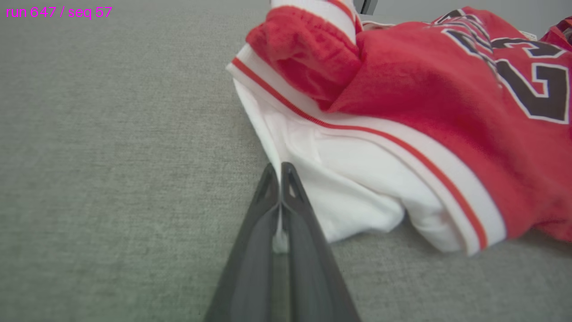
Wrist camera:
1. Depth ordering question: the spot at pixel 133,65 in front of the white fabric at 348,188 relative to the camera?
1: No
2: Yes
1: No
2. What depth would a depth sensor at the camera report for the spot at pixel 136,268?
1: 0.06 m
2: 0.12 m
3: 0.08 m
3: 0.08 m
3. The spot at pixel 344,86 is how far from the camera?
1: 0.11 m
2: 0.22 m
1: 0.11 m
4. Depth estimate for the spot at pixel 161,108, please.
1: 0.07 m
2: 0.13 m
2: 0.13 m
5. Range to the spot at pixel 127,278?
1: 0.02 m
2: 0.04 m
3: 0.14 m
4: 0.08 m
4: 0.08 m
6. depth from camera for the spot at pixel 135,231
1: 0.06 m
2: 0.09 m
2: 0.09 m
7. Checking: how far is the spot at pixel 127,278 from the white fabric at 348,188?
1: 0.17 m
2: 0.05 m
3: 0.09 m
3: 0.09 m
